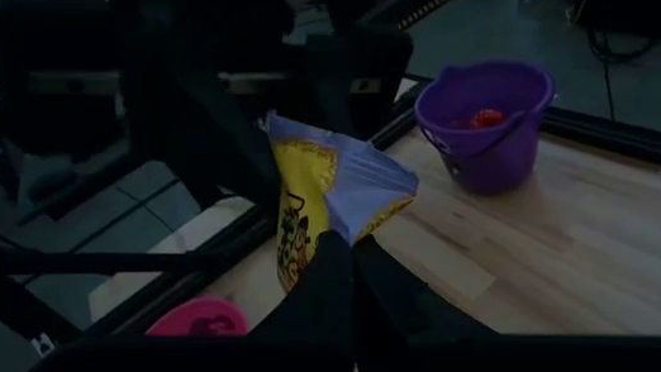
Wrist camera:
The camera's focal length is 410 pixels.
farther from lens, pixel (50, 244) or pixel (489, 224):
Pixel (50, 244).
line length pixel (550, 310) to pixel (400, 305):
44.3 centimetres.
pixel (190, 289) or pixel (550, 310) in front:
Pixel (550, 310).
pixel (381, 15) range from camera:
370.5 centimetres.
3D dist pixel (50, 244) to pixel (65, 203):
215.0 centimetres.
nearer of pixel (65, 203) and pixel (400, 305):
Pixel (400, 305).
